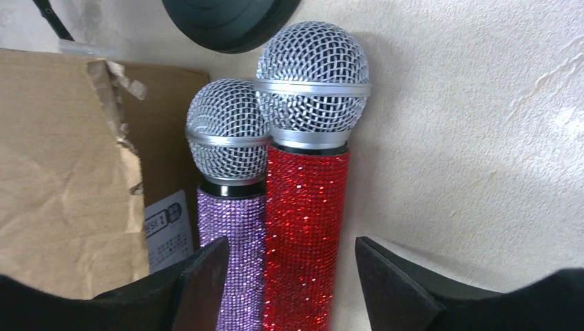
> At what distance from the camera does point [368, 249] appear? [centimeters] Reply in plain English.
The z-distance from the camera to point [368, 249] is 12.2 cm.
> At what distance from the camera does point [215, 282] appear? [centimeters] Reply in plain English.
The z-distance from the camera to point [215, 282] is 11.7 cm.
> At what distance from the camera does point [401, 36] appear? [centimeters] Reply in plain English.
The z-distance from the camera to point [401, 36] is 13.5 cm.
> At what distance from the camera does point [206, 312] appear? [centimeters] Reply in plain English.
The z-distance from the camera to point [206, 312] is 10.4 cm.
